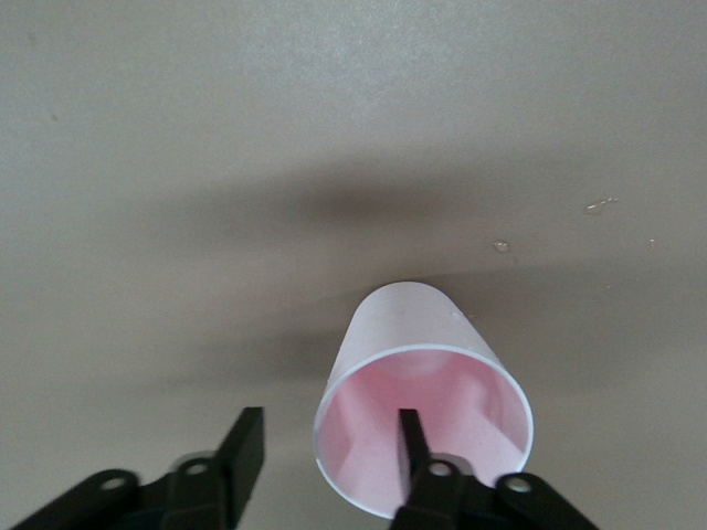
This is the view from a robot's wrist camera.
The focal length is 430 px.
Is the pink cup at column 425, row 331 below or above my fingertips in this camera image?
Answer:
above
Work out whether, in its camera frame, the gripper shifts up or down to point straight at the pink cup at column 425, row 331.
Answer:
up
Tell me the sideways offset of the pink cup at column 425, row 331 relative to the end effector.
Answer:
right: 3.4 cm
